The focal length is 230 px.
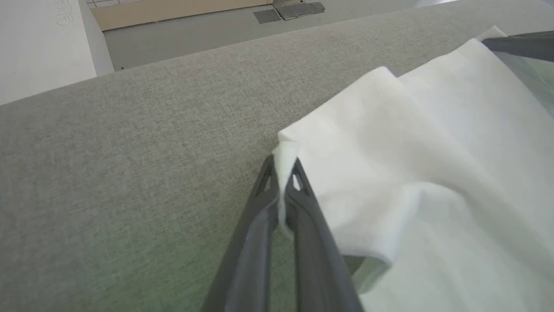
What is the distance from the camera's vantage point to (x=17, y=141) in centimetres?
10.3

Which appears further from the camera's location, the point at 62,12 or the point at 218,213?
the point at 62,12

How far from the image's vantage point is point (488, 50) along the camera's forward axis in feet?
0.686

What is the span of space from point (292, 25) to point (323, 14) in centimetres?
12.8

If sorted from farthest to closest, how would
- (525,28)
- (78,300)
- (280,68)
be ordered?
(525,28) → (280,68) → (78,300)

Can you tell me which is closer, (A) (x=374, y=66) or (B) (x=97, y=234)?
(B) (x=97, y=234)

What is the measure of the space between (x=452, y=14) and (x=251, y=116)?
265mm

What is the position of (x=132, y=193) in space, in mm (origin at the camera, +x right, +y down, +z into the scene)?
(-66, 17, 103)

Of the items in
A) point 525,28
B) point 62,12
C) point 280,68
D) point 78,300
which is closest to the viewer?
point 78,300

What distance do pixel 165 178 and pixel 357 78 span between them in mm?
139

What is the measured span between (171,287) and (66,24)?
0.502m

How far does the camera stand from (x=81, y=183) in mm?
101

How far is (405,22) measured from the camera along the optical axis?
21.2cm

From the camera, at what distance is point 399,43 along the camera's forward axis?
19.0 centimetres

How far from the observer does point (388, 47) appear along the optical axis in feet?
0.606

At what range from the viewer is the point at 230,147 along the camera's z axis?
120 millimetres

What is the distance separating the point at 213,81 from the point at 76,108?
0.073 m

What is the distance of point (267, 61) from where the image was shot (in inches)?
5.97

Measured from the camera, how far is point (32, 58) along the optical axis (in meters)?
0.332

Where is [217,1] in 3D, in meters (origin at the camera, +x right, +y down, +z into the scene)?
(-0.160, -0.415, 0.586)

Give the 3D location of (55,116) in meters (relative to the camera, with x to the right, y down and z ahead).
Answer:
(-0.115, -0.020, 0.112)

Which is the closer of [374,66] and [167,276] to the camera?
[167,276]

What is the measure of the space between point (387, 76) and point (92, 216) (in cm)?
19.6
